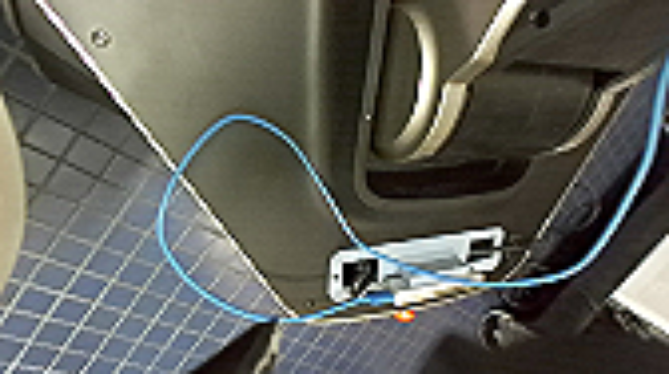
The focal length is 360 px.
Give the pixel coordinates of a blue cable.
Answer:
(189, 161)

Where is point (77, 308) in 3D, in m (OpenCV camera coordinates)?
(-0.415, 0.185, 0.581)

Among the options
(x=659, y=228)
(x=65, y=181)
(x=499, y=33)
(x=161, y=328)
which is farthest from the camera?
(x=659, y=228)

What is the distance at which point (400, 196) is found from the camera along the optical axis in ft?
1.051

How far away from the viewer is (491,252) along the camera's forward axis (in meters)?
0.407

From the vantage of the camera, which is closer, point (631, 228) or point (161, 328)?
point (161, 328)

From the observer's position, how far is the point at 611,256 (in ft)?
2.943

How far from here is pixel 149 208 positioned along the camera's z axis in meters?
0.573

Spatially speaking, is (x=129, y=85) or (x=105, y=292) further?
(x=105, y=292)

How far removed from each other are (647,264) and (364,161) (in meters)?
0.959

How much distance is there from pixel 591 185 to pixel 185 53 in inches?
46.28

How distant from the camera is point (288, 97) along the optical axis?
0.274 metres

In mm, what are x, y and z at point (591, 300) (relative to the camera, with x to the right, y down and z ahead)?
(653, 260, 876)

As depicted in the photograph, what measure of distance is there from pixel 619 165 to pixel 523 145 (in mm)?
1048

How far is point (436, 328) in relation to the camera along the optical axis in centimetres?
98.3

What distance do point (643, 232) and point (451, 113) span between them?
976 millimetres

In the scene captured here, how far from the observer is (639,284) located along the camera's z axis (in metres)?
0.842

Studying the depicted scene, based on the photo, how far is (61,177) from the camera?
50.8cm
